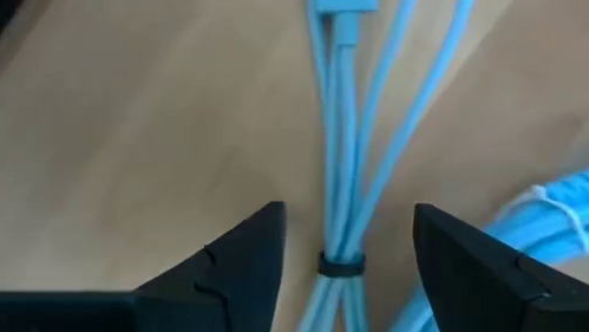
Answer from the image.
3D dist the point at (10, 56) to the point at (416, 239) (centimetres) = 11
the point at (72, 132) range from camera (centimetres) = 10
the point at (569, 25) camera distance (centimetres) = 11
